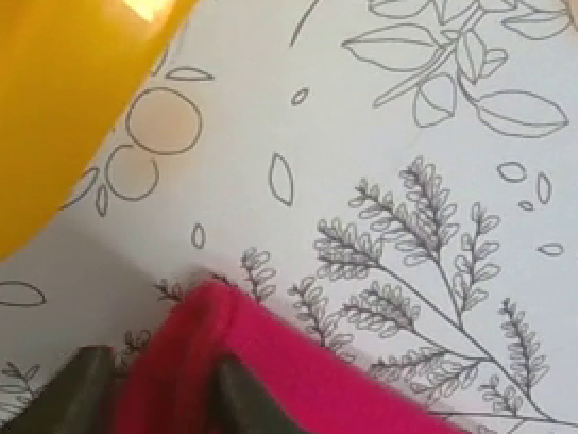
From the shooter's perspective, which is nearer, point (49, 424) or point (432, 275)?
point (49, 424)

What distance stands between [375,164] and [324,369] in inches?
1.57

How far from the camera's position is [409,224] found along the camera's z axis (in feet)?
0.533

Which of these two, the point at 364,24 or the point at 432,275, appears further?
the point at 432,275

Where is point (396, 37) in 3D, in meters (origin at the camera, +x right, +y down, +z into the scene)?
(0.018, -0.030, 0.148)

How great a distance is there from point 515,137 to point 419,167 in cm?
2.0

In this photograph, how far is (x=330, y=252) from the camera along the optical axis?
0.519ft

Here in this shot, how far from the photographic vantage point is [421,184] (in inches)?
6.32

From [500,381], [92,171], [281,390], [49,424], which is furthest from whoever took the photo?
[500,381]

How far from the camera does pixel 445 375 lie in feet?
0.589

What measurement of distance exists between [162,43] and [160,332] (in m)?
0.088

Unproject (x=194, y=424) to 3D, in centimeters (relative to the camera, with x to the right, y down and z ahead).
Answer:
(-1.7, 3.7, 14.6)

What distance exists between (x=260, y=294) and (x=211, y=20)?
5.1 centimetres

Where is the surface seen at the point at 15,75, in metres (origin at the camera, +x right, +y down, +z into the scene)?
(-0.022, -0.012, 0.066)

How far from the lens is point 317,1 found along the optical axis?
5.52 inches

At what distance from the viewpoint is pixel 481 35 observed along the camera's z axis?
0.505 ft

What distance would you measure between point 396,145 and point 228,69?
1.40 inches

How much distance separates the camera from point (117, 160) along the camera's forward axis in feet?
0.446

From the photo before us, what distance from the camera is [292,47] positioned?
0.141 m

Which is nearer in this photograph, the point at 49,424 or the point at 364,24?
the point at 49,424

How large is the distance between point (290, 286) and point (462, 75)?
0.048 m

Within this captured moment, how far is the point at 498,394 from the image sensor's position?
0.614 ft

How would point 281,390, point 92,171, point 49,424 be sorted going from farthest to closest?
point 281,390 → point 92,171 → point 49,424
